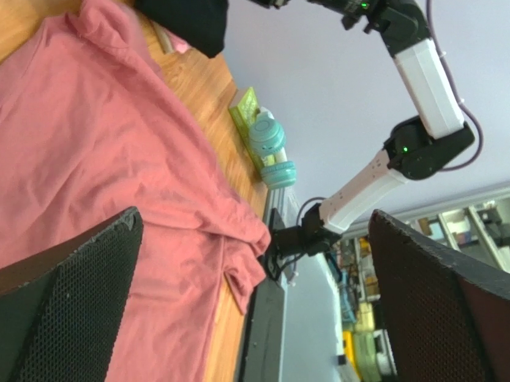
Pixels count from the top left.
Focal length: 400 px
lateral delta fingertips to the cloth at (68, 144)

left 184 mm

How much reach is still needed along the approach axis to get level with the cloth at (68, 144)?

~182 mm

